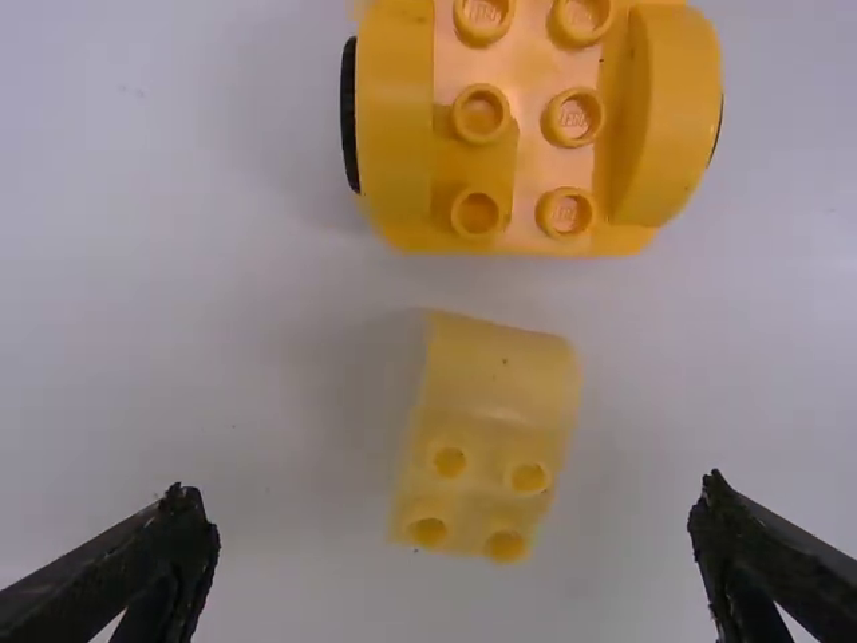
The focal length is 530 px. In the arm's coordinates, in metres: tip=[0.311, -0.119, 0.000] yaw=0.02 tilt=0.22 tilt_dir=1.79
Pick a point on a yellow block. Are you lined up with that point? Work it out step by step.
Yellow block: pixel (488, 434)
Spot straight below the gripper: (444, 490)
Offset right in the image ≈ 0.008 m
Offset up in the image ≈ 0.013 m
Image right, in the arm's axes = (cos(yaw), sin(yaw)) = (cos(0.02), sin(0.02)) = (1.000, 0.020)
Image up, in the arm's axes = (-sin(yaw), cos(yaw)) = (-0.020, 1.000)
Move = offset right × image right + offset up × image up = 0.008 × (1.000, 0.020) + 0.013 × (-0.020, 1.000) = (0.008, 0.013) m
Target = tip + move = (0.311, -0.119) + (0.008, 0.013) = (0.319, -0.106) m
Length of the move = √(0.008² + 0.013²) = 0.015 m
Lined up (within 0.02 m)? 0.015 < 0.02, so yes
